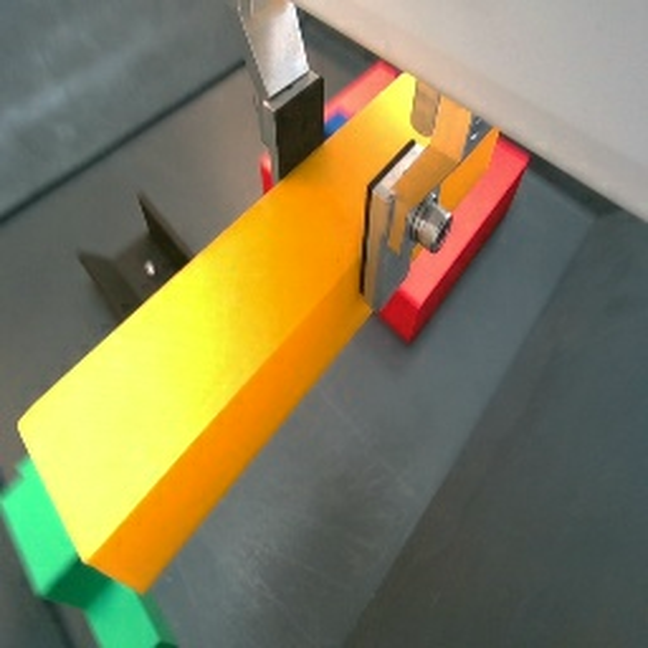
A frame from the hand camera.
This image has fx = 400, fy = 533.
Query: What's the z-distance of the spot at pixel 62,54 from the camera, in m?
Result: 0.519 m
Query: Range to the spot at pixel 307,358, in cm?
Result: 13.7 cm
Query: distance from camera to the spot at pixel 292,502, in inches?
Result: 13.9 in
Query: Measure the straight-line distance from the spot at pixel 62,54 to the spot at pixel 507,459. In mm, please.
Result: 638 mm
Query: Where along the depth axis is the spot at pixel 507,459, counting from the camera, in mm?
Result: 323 mm
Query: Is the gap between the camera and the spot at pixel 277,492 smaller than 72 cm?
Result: yes
